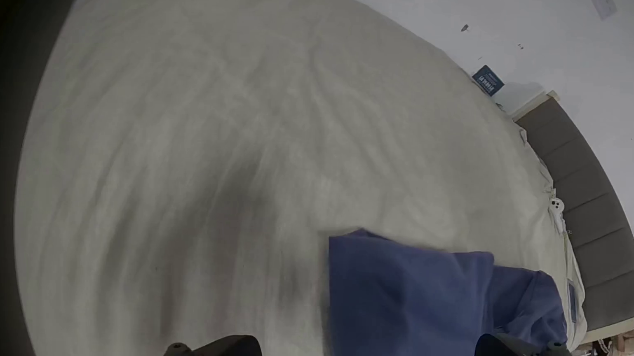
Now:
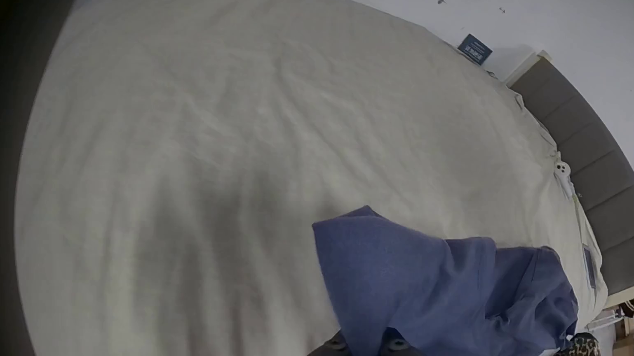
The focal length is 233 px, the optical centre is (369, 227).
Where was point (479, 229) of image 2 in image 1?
[480, 244]
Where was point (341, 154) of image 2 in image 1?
[361, 148]
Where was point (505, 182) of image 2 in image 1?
[505, 207]
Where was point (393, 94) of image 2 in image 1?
[412, 106]
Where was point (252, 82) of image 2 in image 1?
[285, 64]
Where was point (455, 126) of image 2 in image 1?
[465, 147]
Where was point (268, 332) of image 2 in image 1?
[267, 312]
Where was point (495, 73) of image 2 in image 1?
[503, 106]
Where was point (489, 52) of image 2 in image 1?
[501, 85]
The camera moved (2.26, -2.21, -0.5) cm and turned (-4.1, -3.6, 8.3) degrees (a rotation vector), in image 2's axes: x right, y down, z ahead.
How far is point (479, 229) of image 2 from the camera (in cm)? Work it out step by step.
In image 1: (480, 244)
Lens distortion: too large to triangulate
Estimated depth ≈ 29.7 cm
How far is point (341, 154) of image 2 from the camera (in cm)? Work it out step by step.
In image 1: (361, 148)
Lens distortion: small
Corrected for the turn = (361, 148) rotated by (4.1, 3.6, -8.3) degrees = (363, 130)
Parallax in y = 130 − 154 = -24 px
Pixels from centre = 130 − 227 = -97 px
Depth = (focal length × move down − pixels from centre × move ahead) ÷ parallax = (233 × (-2.21) − (-97) × (-0.5)) ÷ (-24) = (-514.93 − 48.5) ÷ (-24) = -563.43 ÷ (-24) = 23.5 cm
